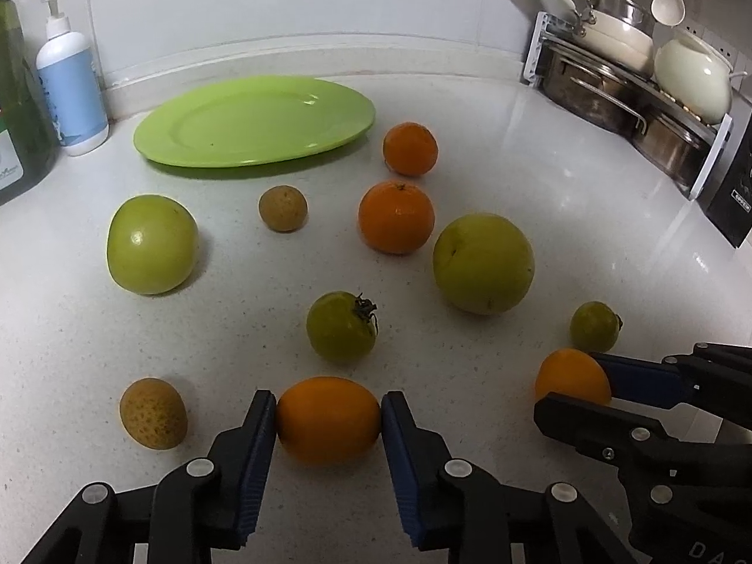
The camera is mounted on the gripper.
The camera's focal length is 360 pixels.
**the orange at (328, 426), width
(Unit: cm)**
3 centimeters

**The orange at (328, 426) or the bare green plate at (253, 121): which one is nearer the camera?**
the orange

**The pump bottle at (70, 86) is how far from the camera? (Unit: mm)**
229 millimeters

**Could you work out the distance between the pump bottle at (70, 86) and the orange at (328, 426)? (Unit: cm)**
37 centimeters

